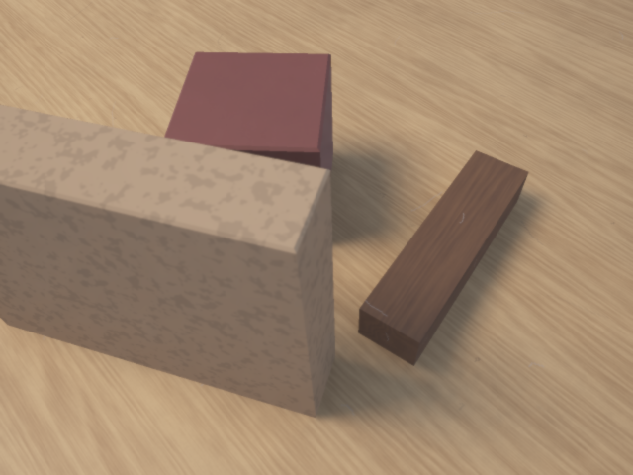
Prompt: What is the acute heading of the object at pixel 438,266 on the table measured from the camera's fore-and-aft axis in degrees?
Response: 38

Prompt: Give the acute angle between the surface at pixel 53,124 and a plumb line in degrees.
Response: 90

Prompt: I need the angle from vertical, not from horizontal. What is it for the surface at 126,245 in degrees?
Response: 0

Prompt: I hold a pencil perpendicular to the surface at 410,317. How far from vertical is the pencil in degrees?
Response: 0

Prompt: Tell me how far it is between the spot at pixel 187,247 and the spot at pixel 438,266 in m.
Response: 0.119

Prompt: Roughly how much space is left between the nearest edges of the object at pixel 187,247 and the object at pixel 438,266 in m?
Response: 0.014

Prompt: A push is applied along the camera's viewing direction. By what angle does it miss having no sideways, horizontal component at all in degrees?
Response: 37

